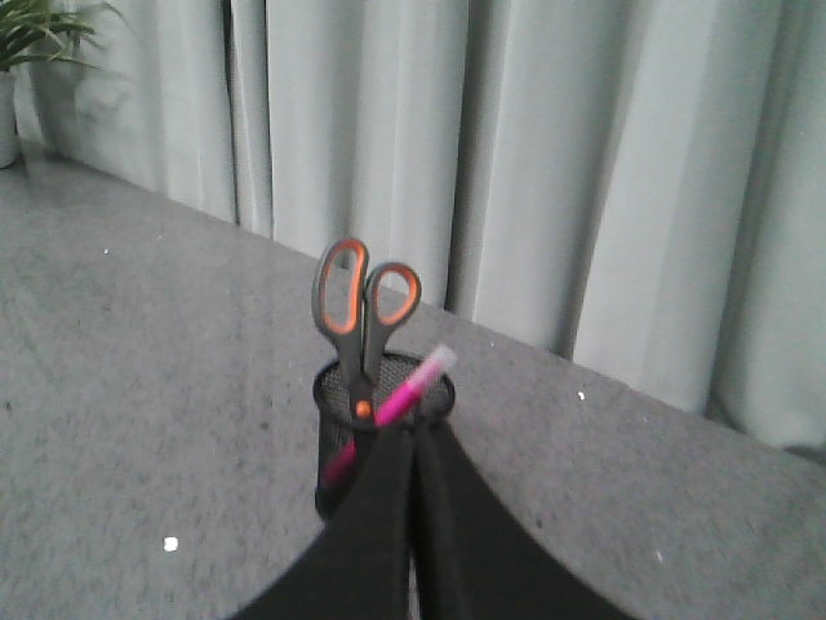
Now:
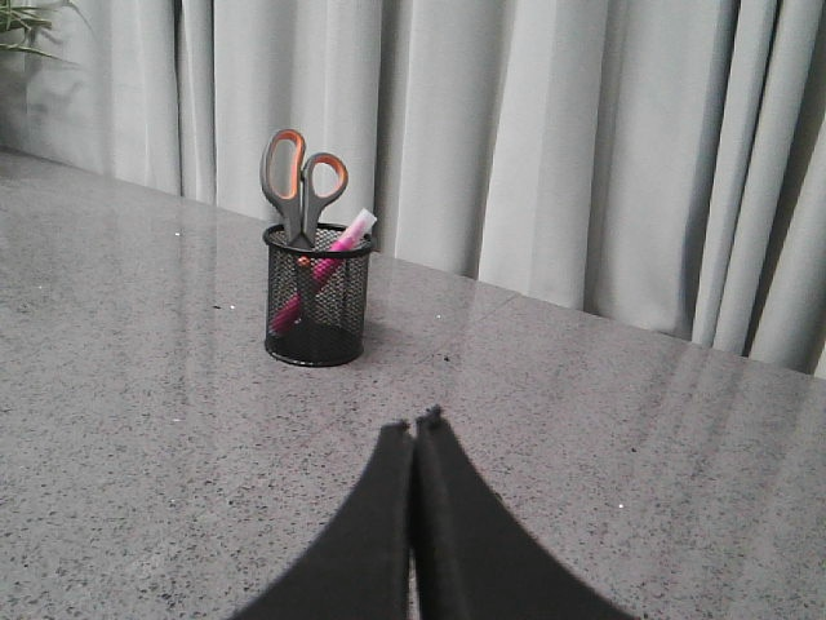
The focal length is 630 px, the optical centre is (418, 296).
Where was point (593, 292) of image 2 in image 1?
[719, 385]
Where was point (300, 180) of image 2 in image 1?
[361, 301]
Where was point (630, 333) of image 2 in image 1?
[774, 465]
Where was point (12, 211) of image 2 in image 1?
[52, 262]
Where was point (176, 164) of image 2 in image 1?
[230, 189]
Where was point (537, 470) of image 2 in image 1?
out of view
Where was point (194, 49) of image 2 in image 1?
[245, 67]
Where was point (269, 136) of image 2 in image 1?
[329, 168]
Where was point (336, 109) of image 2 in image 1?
[406, 147]
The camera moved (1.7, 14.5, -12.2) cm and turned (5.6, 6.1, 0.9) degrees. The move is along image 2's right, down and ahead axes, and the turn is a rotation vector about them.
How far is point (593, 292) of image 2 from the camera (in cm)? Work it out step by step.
Match in image 1: (719, 385)
Lens distortion: small
With the camera's turn undone = (719, 385) rotated by (-5.6, -6.1, -0.9) degrees = (647, 439)
Parallax in y = 439 − 292 = 147 px
Pixels from centre = 439 − 296 = 143 px
Depth = (focal length × move down − pixels from centre × move ahead) ÷ parallax = (630 × 14.5 − 143 × (-12.2)) ÷ 147 = (9135 − (-1744.6)) ÷ 147 = 10879.6 ÷ 147 = 74.0 cm
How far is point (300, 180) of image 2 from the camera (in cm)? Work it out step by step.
Match in image 1: (361, 301)
Lens distortion: small
With the camera's turn undone = (361, 301) rotated by (-5.6, -6.1, -0.9) degrees = (292, 365)
Parallax in y = 365 − 180 = 185 px
Pixels from centre = 365 − 296 = 69 px
Depth = (focal length × move down − pixels from centre × move ahead) ÷ parallax = (630 × 14.5 − 69 × (-12.2)) ÷ 185 = (9135 − (-841.8)) ÷ 185 = 9976.8 ÷ 185 = 53.9 cm
